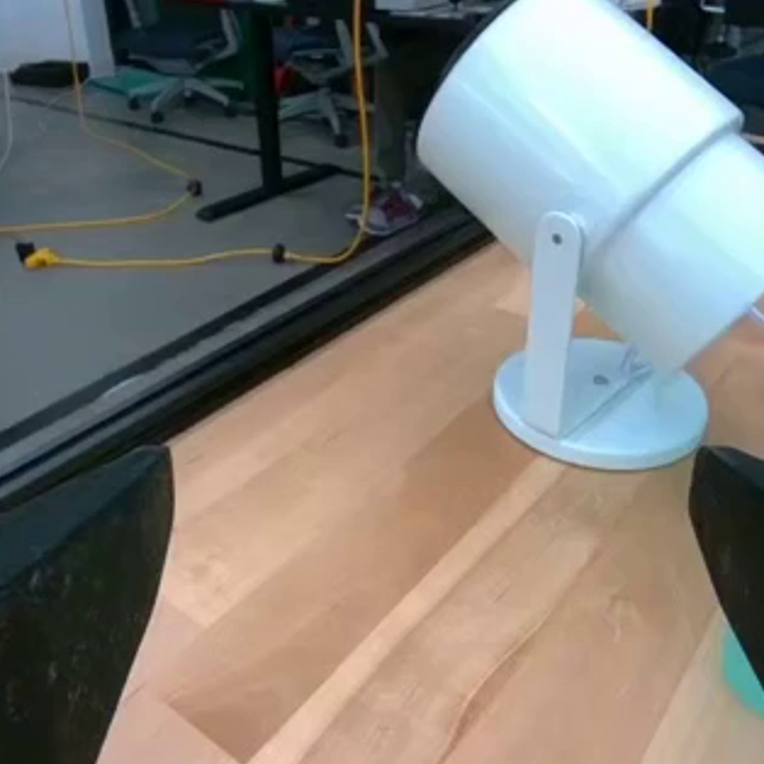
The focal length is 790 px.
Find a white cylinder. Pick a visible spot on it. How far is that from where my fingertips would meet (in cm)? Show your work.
Where the fingertips would meet: at (439, 486), depth ≈ 11.0 cm
White cylinder: at (580, 130), depth ≈ 30.1 cm
Ahead = object depth - fingertip depth = 30.1 - 11.0 = 19.1 cm
Right of the fingertips ≈ 7.2 cm
Down from the fingertips ≈ -10.3 cm
Distance = √(ahead² + right² + down²) = √(19.1² + 7.2² + (-10.3)²) = 22.9 cm
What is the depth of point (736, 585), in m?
0.095
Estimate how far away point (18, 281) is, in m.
2.125
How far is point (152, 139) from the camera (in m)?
3.195
